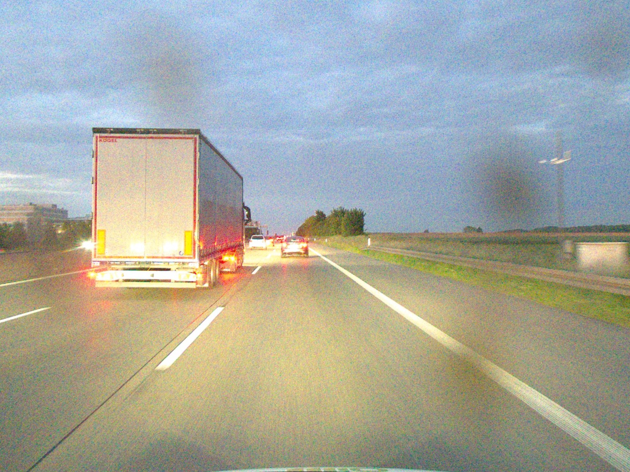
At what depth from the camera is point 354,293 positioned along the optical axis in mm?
17340

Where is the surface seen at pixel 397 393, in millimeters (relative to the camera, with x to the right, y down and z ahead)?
(816, 1491, 6328)

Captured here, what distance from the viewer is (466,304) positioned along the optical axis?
1464cm

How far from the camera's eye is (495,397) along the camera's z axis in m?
6.15

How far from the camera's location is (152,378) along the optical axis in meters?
6.94

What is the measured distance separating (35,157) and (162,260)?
3.40m

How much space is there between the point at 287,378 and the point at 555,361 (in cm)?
345

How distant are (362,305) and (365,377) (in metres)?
7.53

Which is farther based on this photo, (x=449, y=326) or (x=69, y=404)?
(x=449, y=326)

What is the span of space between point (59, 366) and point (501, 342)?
240 inches

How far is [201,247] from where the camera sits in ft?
51.3

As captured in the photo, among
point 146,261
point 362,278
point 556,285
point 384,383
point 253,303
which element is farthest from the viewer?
point 362,278

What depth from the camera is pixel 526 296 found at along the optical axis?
53.2 feet

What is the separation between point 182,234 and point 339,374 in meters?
7.56

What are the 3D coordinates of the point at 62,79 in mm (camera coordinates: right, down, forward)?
(-5397, -3188, 13449)

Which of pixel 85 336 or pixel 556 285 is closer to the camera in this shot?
pixel 85 336

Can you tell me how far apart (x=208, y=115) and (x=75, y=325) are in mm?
5261

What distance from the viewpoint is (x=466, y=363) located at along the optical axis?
7.77 m

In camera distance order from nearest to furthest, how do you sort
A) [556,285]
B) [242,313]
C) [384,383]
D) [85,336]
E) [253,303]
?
1. [384,383]
2. [85,336]
3. [242,313]
4. [253,303]
5. [556,285]

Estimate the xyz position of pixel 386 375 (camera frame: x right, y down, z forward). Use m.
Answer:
(0.80, 1.49, 7.17)

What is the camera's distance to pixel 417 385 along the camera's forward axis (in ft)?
22.1

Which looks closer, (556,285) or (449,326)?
(449,326)

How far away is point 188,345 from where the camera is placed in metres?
9.01
